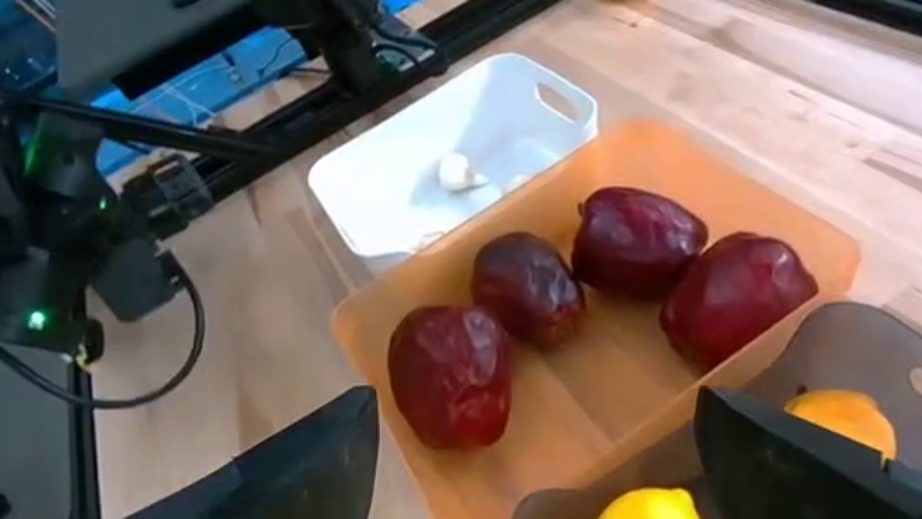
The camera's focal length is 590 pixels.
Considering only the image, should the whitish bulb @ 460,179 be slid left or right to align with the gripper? Right
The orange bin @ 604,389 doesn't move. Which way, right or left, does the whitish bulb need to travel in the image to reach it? Right
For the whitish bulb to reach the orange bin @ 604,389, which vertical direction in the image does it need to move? Down
